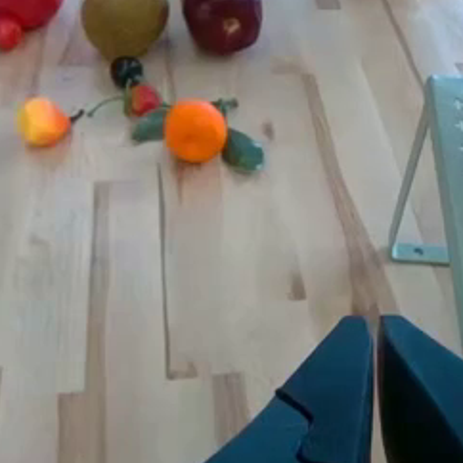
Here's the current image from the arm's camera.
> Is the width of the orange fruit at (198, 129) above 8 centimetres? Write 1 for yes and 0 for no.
0
